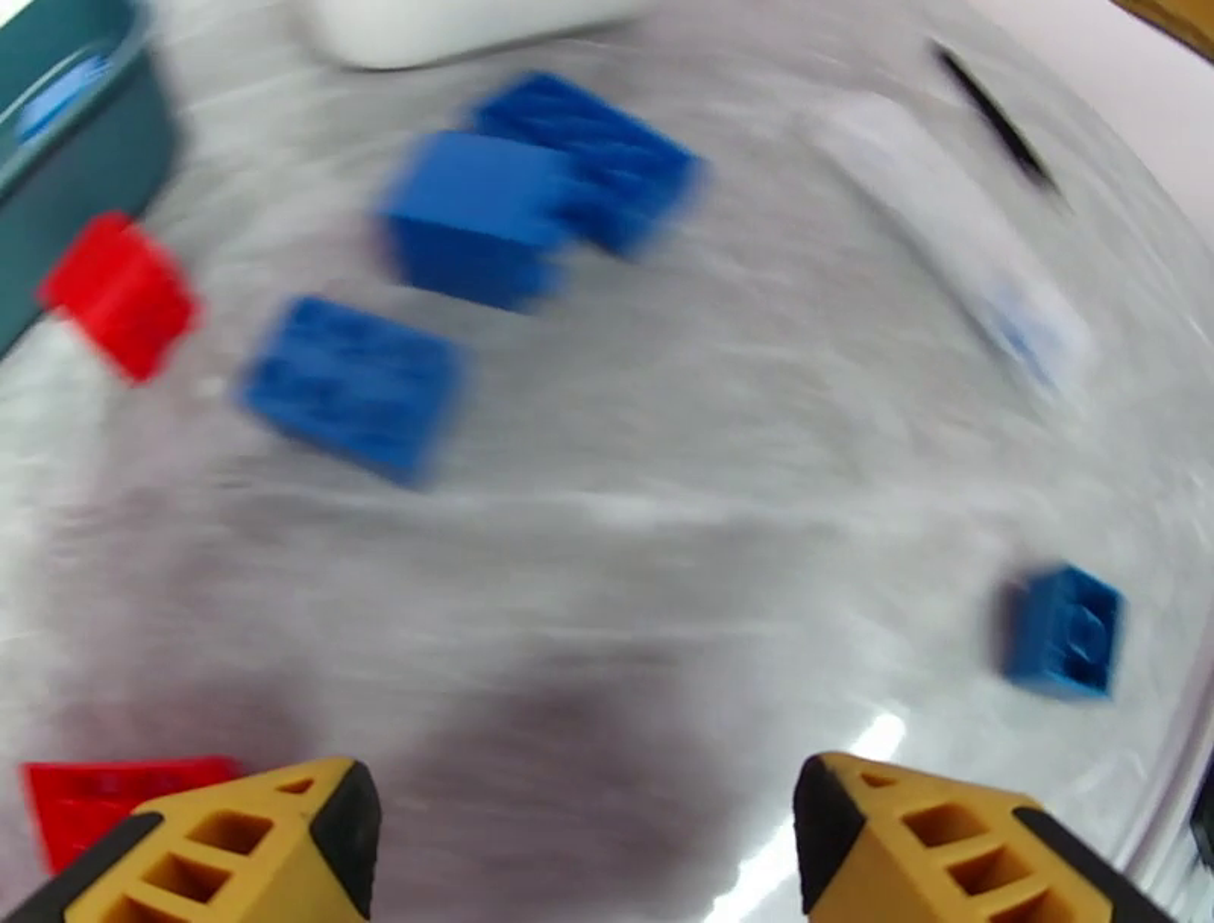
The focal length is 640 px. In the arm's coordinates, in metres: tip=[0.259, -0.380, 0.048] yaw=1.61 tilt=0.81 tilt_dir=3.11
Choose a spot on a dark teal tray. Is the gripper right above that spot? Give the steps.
Dark teal tray: at (99, 158)
Spot straight below the gripper: (584, 758)
Gap right in the picture ≈ -0.153 m
Gap up in the picture ≈ 0.150 m
Picture right, in the arm's axes = (cos(yaw), sin(yaw)) = (cos(1.61), sin(1.61)) = (-0.039, 0.999)
Picture up, in the arm's axes = (-sin(yaw), cos(yaw)) = (-0.999, -0.039)
Move = gap right · picture right + gap up · picture up = -0.153 · (-0.039, 0.999) + 0.150 · (-0.999, -0.039) = (-0.144, -0.159) m
Target = tip + move = (0.259, -0.380) + (-0.144, -0.159) = (0.115, -0.539) m
Length of the move = √((-0.144)² + (-0.159)²) = 0.215 m
Lined up (within 0.02 m)? 0.215 ≥ 0.02, so no
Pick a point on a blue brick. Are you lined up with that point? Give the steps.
Blue brick: at (351, 383)
Spot straight below the gripper: (584, 758)
Gap right in the picture ≈ -0.054 m
Gap up in the picture ≈ 0.079 m
Picture right, in the arm's axes = (cos(yaw), sin(yaw)) = (cos(1.61), sin(1.61)) = (-0.039, 0.999)
Picture up, in the arm's axes = (-sin(yaw), cos(yaw)) = (-0.999, -0.039)
Move = gap right · picture right + gap up · picture up = -0.054 · (-0.039, 0.999) + 0.079 · (-0.999, -0.039) = (-0.077, -0.057) m
Target = tip + move = (0.259, -0.380) + (-0.077, -0.057) = (0.182, -0.437) m
Length of the move = √((-0.077)² + (-0.057)²) = 0.096 m
Lined up (within 0.02 m)? 0.096 ≥ 0.02, so no
